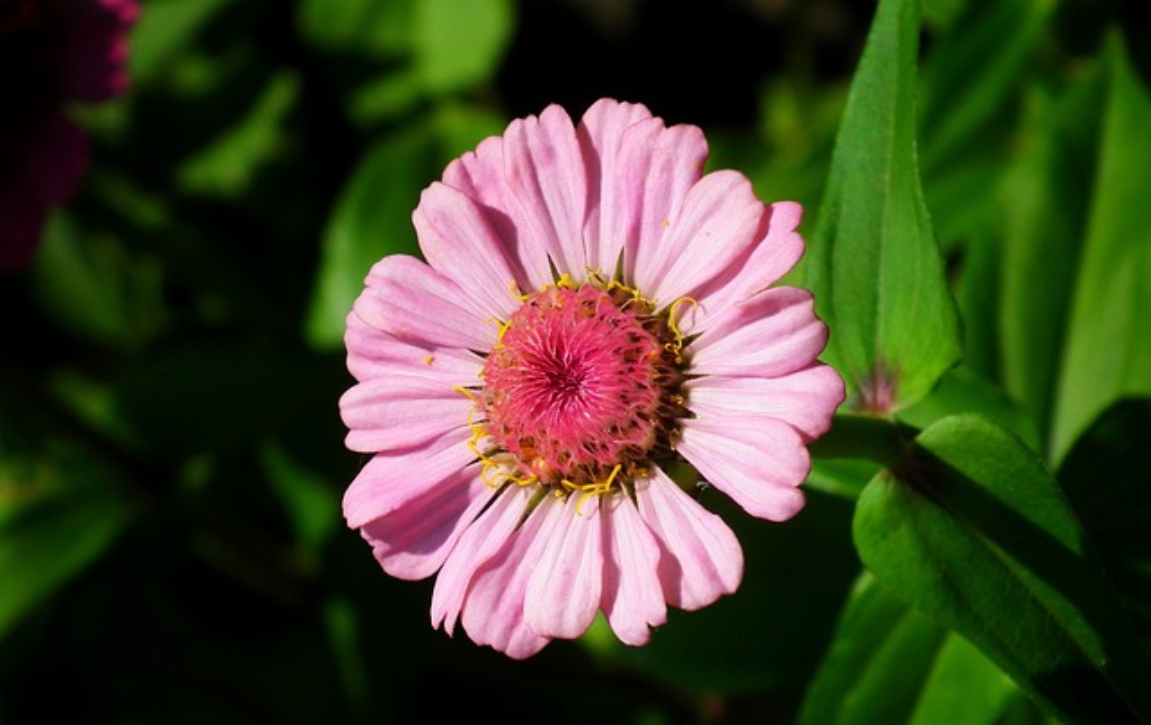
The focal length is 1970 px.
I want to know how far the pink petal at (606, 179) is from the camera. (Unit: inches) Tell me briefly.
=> Looks like 8.1in.
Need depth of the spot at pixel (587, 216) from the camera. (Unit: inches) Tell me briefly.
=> 8.4in from the camera.
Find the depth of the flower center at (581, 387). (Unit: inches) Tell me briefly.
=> It's 8.5in away.
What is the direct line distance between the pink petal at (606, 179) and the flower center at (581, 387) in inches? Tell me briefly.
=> roughly 1.0in
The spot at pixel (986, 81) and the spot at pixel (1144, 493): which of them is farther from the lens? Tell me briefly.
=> the spot at pixel (986, 81)
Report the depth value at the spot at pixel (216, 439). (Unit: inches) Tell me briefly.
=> It's 12.6in away.
